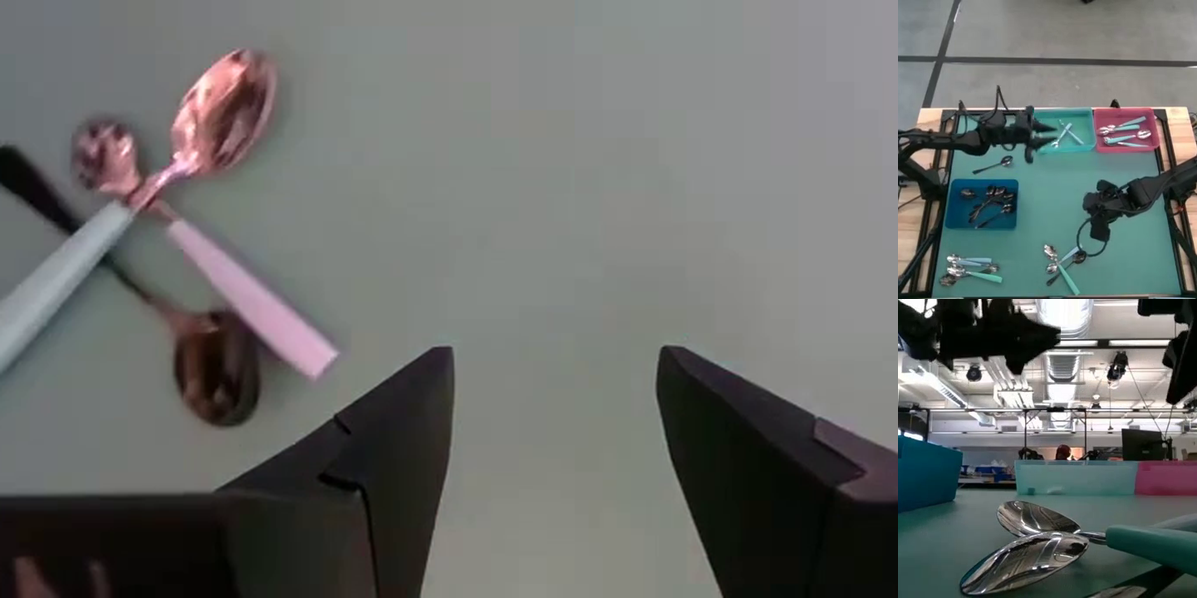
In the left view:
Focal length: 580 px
| tip-to-pale-handled spoon at pixel x=222, y=124 offset (inches; use signs: + is right and down and forward) | (-5.0, -1.4, 5.3) |
| jaw tips to the dark spoon at pixel x=205, y=370 forward along the gripper's pointing direction (inches) | 3.7 |
| the dark spoon at pixel x=205, y=370 horizontal side vs hand | left |
| the teal-handled spoon at pixel x=48, y=284 horizontal side vs hand | left |
| estimated depth of the teal-handled spoon at pixel x=48, y=284 (inches) | 8.7 |
